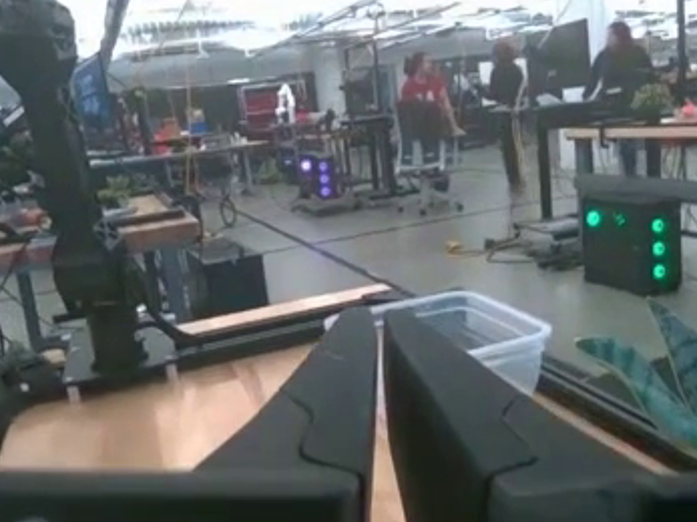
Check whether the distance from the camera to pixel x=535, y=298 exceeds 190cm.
yep
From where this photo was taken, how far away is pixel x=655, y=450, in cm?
49.0cm
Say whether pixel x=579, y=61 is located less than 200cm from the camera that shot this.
nope
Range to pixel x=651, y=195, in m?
2.832m
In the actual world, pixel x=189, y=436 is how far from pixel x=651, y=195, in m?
2.686m
